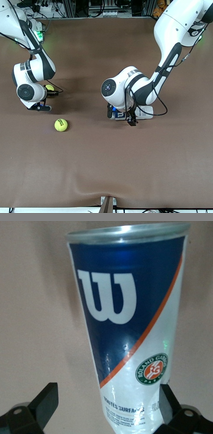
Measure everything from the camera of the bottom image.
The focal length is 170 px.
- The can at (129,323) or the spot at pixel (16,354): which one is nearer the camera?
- The can at (129,323) is nearer.
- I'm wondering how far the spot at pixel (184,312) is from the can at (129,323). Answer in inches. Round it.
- Roughly 4 in.
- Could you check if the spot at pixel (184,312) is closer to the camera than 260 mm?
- yes
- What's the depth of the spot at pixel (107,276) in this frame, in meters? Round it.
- It's about 0.09 m away.
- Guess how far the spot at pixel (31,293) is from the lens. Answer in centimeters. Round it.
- Roughly 18 cm from the viewpoint.
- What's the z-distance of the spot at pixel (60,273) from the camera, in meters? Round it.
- About 0.16 m.
